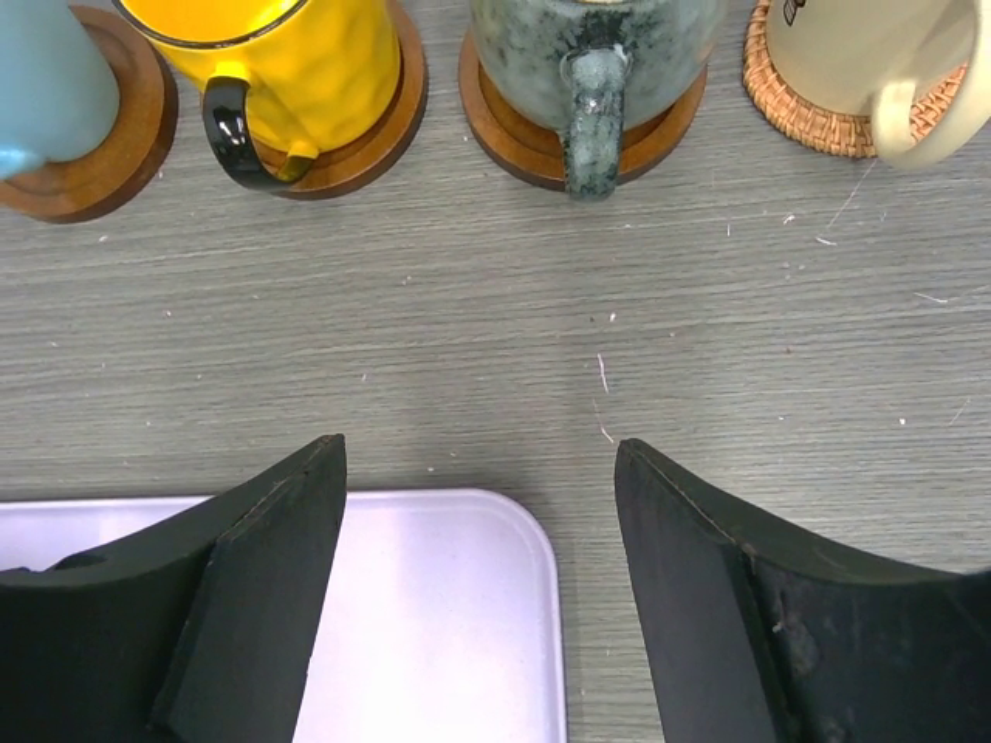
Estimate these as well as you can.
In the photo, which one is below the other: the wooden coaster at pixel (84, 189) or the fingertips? In the photo, the fingertips are below the wooden coaster at pixel (84, 189).
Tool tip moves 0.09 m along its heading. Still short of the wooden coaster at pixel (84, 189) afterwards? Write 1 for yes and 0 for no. 1
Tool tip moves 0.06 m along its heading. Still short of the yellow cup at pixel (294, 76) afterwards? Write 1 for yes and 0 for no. 1
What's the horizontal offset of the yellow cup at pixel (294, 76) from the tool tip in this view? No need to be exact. 0.07 m to the left, more or less.
